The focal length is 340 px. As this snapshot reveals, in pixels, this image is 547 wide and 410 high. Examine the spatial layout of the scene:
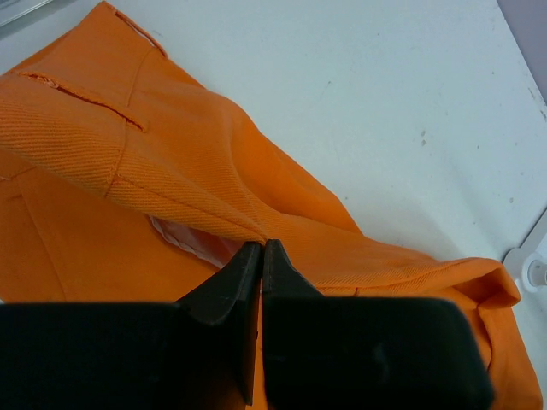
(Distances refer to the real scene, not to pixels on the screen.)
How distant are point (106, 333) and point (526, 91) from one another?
0.636 meters

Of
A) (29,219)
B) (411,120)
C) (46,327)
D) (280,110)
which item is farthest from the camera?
(411,120)

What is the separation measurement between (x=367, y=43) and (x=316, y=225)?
225 millimetres

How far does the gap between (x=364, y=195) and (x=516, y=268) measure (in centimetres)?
25.3

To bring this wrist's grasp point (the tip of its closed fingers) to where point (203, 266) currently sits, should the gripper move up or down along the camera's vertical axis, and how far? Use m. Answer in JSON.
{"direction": "down", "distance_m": 0.033}

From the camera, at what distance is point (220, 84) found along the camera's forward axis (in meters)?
0.311

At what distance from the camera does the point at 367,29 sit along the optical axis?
1.246ft

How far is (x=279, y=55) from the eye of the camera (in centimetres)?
33.5

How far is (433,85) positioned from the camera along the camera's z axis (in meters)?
0.418

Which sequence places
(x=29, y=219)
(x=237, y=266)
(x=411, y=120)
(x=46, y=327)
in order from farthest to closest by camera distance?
(x=411, y=120) → (x=29, y=219) → (x=237, y=266) → (x=46, y=327)

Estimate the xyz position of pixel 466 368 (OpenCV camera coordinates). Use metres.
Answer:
(0.018, 0.015, 0.031)

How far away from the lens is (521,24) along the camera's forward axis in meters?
0.468

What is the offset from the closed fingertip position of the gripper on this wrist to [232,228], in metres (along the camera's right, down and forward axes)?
(-0.015, -0.008, 0.008)

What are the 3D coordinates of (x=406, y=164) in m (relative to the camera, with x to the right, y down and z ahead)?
(0.155, -0.054, 0.396)

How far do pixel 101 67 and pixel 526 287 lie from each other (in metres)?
0.541

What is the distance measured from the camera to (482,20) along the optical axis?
1.508 feet

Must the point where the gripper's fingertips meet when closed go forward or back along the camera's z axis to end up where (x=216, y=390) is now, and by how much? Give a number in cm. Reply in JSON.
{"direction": "back", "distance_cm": 8.8}

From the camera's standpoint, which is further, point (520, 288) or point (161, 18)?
point (520, 288)

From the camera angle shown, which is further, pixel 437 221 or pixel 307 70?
pixel 437 221

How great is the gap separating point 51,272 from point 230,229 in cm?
19.4

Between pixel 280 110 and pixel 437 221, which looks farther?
pixel 437 221

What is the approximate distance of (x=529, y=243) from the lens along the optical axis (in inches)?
18.58

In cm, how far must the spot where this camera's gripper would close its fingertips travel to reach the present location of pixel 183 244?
15.5

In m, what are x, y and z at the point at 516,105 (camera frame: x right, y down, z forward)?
(0.353, -0.153, 0.483)

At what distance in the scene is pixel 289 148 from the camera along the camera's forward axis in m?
0.336

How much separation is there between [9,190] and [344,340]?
303mm

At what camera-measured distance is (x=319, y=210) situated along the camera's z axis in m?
0.326
